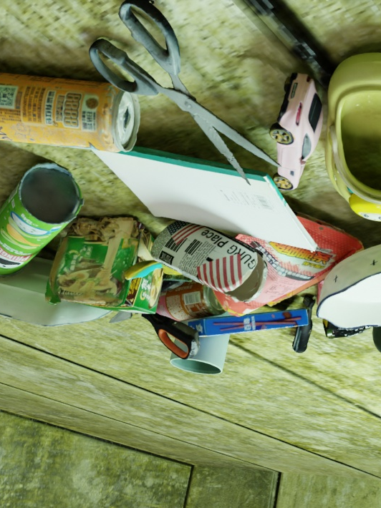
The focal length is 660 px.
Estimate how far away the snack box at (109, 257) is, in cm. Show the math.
Edge pixels: (50, 271), (163, 271)
Actual size ≈ 14.3 cm
Apparent size = 163 - 50 = 113 px
Distance = focal length · actual size / apparent size = 660 · 14.3 / 113 = 83.5 cm
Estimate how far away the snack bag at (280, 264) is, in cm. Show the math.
Edge pixels: (213, 292), (360, 241)
Actual size ≈ 18.5 cm
Apparent size = √((360 - 213)² + (292 - 241)²) = 156 px
Distance = focal length · actual size / apparent size = 660 · 18.5 / 156 = 78.3 cm
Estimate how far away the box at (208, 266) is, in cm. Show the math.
Edge pixels: (159, 234), (263, 284)
Actual size ≈ 13.0 cm
Apparent size = √((263 - 159)² + (284 - 234)²) = 115 px
Distance = focal length · actual size / apparent size = 660 · 13.0 / 115 = 74.6 cm
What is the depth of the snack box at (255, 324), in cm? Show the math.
Edge pixels: (191, 327), (309, 316)
Actual size ≈ 17.2 cm
Apparent size = √((309 - 191)² + (327 - 316)²) = 119 px
Distance = focal length · actual size / apparent size = 660 · 17.2 / 119 = 95.4 cm
